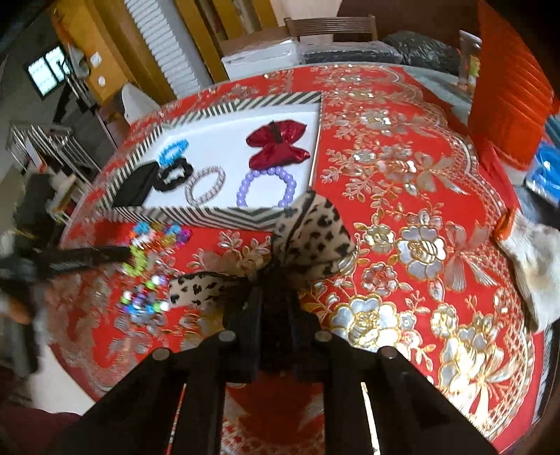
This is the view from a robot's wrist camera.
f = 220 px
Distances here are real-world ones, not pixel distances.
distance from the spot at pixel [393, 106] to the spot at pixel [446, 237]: 0.25 meters.
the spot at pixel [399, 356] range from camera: 0.06 meters.
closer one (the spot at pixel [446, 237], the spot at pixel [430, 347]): The spot at pixel [430, 347].
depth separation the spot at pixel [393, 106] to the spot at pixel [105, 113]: 0.64 meters.
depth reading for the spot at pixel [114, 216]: 0.26 meters.
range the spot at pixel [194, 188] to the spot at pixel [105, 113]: 1.38 meters.
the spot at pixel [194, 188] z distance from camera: 0.26 meters.
